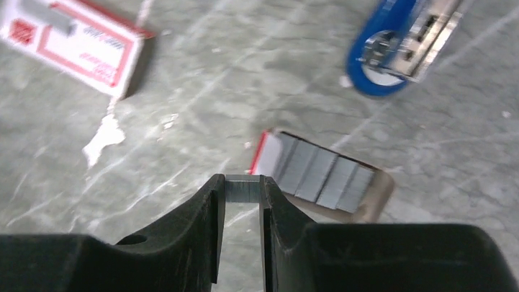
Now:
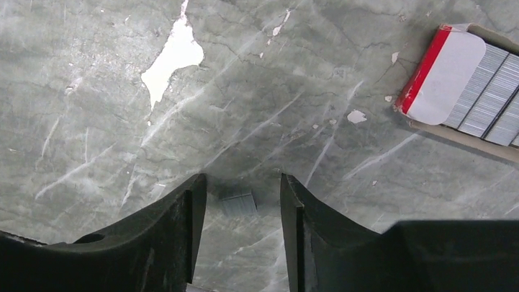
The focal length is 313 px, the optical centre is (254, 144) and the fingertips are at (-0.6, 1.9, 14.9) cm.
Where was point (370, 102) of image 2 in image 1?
[235, 173]
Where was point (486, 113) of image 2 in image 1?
[312, 185]
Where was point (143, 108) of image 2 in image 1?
[84, 169]
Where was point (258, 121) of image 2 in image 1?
[160, 181]
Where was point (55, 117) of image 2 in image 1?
[25, 171]
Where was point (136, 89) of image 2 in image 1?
[79, 156]
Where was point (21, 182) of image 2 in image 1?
out of view
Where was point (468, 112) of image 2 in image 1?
[298, 184]
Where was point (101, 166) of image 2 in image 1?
[54, 205]
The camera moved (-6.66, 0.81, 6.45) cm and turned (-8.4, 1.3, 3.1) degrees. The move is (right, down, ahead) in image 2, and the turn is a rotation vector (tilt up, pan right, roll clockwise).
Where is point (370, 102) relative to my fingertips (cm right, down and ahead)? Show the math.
Same point in image 1: (235, 173)
Lens distortion: small
With the camera's turn undone = (235, 173) rotated by (8.4, -1.3, -3.1) degrees = (228, 128)
Parallax in x = 228 - 370 = -142 px
Pixels from centre = 228 - 254 = -26 px
Depth = (focal length × move right - pixels from centre × move ahead) / parallax = (313 × (-6.66) - (-26) × 6.45) / (-142) = (-2084.58 - (-167.7)) / (-142) = -1916.88 / (-142) = 13.5 cm
Right of the camera = (x - centre x) × depth / focal length = (370 - 254) × 13.5 / 313 = 5.0 cm
Down from the camera = (y - centre y) × depth / focal length = (102 - 144) × 13.5 / 313 = -1.8 cm
From the fingertips = (right, down, depth) - fingertips = (5.0, -1.8, 13.5) - (-0.6, 1.9, 14.9) = (5.6, -3.7, -1.4) cm
Between the fingers? no
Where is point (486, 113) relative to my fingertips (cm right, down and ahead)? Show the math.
Same point in image 1: (312, 185)
Lens distortion: small
With the camera's turn undone = (312, 185) rotated by (8.4, -1.3, -3.1) degrees = (305, 136)
Parallax in x = 305 - 486 = -181 px
Pixels from centre = 305 - 254 = 51 px
Depth = (focal length × move right - pixels from centre × move ahead) / parallax = (313 × (-6.66) - 51 × 6.45) / (-181) = (-2084.58 - 328.95) / (-181) = -2413.53 / (-181) = 13.3 cm
Right of the camera = (x - centre x) × depth / focal length = (486 - 254) × 13.3 / 313 = 9.9 cm
Down from the camera = (y - centre y) × depth / focal length = (113 - 144) × 13.3 / 313 = -1.3 cm
From the fingertips = (right, down, depth) - fingertips = (9.9, -1.3, 13.3) - (-0.6, 1.9, 14.9) = (10.5, -3.2, -1.6) cm
Between the fingers? no
